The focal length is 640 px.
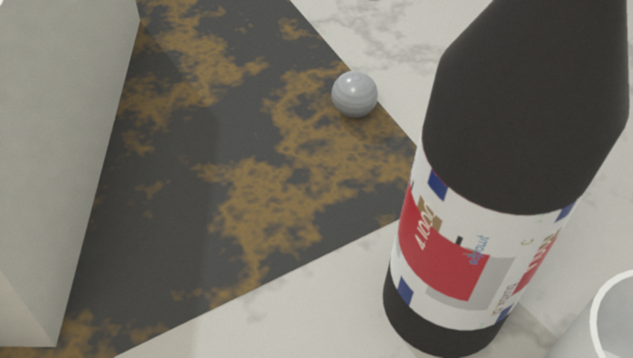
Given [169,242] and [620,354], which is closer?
[620,354]

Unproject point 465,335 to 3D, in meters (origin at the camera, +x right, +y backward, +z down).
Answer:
(0.083, -0.352, 0.087)

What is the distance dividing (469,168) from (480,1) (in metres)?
0.388

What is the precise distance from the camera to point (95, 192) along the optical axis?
44.1 centimetres

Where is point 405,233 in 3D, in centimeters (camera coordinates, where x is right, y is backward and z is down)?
(4.5, -32.4, 2.8)

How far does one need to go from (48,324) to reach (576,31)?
311 mm

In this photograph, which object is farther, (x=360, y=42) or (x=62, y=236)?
(x=360, y=42)

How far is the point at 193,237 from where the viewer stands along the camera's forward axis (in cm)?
42.2

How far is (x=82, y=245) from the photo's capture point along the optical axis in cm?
41.5

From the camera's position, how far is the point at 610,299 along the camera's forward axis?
0.328 m

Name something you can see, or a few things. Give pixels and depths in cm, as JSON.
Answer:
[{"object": "ball", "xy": [354, 94], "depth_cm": 46.7}]

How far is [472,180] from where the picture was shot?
25.3 centimetres

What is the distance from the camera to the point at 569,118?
0.731 ft

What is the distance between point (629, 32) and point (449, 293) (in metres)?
0.380

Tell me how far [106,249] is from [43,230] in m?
0.066

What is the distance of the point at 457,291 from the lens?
315 millimetres

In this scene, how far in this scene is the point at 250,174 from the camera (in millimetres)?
456
